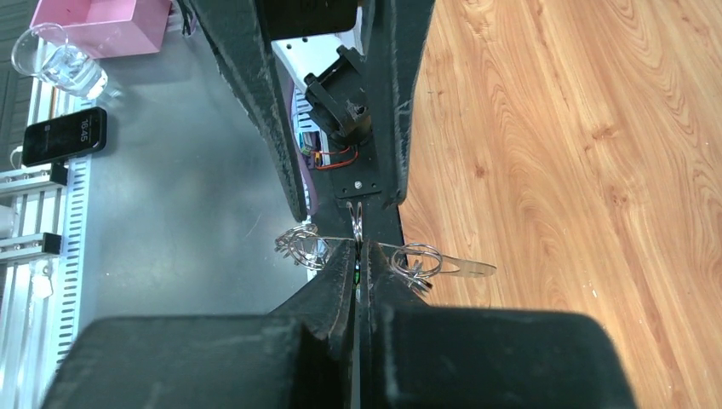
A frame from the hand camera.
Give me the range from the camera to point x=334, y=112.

39.1 cm

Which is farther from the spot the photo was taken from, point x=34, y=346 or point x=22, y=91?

Point x=22, y=91

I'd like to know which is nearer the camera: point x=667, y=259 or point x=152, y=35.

Point x=667, y=259

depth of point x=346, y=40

41.3 cm

